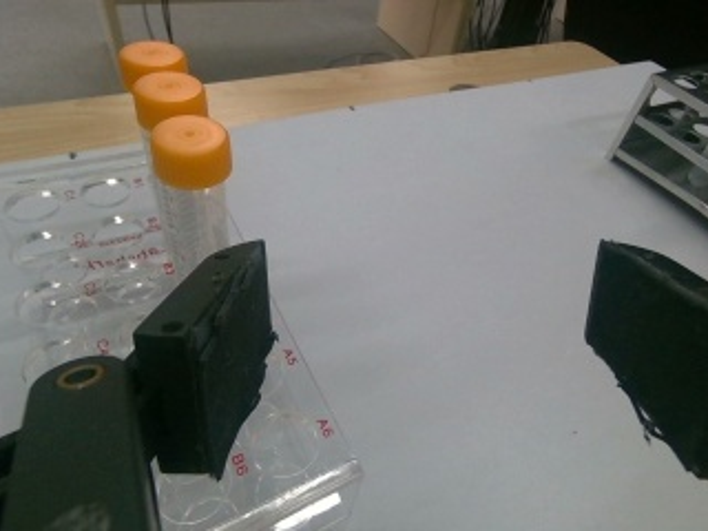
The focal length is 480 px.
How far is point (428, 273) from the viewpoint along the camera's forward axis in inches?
10.83

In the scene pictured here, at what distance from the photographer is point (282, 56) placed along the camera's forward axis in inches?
75.36

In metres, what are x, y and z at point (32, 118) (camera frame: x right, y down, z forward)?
(-0.237, -0.109, 0.366)

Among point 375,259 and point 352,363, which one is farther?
point 375,259

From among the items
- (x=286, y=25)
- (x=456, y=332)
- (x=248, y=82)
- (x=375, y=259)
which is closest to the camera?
(x=456, y=332)

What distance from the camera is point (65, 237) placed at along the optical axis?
0.17 meters

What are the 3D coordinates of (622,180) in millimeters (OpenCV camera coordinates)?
(210, -67, 363)

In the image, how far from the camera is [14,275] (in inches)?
6.24

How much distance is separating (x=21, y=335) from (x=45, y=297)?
0.046 feet

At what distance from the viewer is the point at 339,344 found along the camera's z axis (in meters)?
0.24

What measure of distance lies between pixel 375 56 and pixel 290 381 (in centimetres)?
208.7

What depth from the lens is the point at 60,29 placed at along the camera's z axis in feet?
6.07

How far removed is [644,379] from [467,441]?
0.461ft

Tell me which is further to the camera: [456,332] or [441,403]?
[456,332]

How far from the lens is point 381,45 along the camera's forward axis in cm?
210.2

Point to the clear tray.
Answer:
[54, 253]

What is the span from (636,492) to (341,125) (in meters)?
0.30

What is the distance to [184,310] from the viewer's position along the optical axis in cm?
7.4
